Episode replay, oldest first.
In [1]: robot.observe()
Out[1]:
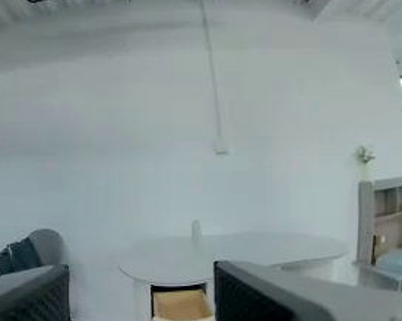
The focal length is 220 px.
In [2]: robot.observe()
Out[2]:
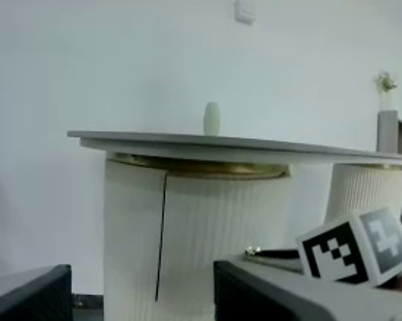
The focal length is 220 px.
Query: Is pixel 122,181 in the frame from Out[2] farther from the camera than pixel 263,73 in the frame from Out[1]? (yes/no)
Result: No
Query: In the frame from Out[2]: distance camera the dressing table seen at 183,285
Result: 0.32 metres
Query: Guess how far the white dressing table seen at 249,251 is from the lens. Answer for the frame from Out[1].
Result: 1.13 metres
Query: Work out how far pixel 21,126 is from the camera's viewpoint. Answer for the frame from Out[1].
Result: 1.23 metres
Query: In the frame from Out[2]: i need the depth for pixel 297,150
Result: 0.25 metres
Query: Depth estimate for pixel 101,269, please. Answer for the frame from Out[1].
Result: 1.27 metres
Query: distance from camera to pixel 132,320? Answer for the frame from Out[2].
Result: 0.37 metres
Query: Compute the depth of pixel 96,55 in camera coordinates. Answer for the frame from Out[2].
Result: 0.68 metres
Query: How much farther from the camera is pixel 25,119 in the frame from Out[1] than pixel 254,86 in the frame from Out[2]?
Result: 0.30 metres
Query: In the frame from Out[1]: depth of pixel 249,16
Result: 1.60 metres
